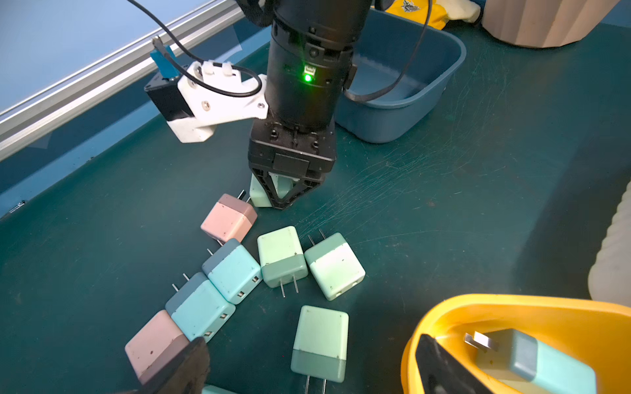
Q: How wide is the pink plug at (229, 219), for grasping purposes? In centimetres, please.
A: About 4.3 cm
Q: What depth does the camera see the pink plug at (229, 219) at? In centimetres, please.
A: About 22.1 cm
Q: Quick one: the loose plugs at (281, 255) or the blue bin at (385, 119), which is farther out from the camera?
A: The blue bin
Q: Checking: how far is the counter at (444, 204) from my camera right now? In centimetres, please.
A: About 23.4 cm
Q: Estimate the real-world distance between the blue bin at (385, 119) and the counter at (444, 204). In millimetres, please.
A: About 107 mm
